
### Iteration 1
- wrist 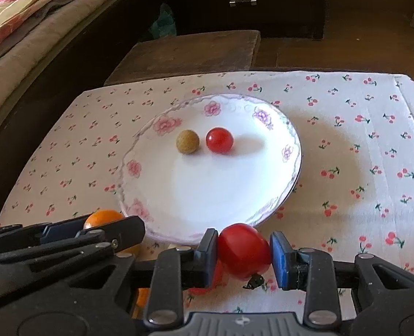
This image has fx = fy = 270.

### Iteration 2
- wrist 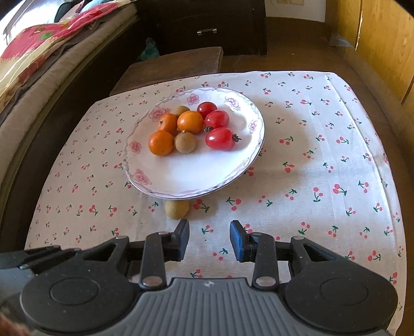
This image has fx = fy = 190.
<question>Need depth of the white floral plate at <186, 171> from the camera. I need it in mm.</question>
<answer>237</answer>
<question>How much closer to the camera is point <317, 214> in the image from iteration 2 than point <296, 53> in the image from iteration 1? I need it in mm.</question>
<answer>638</answer>
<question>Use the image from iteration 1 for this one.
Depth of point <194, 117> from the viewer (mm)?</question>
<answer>325</answer>
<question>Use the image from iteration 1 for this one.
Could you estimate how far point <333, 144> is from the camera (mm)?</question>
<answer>270</answer>
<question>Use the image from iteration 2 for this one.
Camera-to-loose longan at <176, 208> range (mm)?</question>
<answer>200</answer>
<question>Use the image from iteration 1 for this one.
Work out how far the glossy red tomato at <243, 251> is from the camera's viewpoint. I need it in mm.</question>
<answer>124</answer>
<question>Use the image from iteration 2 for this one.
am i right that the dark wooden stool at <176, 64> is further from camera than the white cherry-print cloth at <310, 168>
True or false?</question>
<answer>True.</answer>
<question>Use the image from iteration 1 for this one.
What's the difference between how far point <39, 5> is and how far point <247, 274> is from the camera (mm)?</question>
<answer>285</answer>
